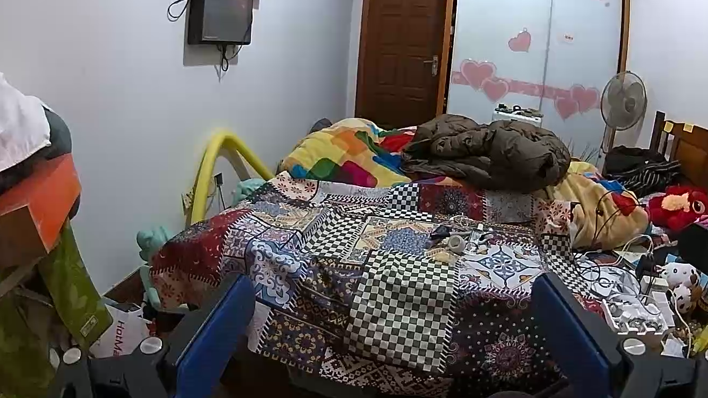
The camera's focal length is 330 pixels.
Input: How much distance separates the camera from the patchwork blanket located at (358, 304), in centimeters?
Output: About 60.0 cm.
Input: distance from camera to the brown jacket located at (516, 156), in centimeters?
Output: 90.7 cm or so.
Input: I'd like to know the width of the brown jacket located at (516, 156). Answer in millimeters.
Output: I'd put it at 206 mm.
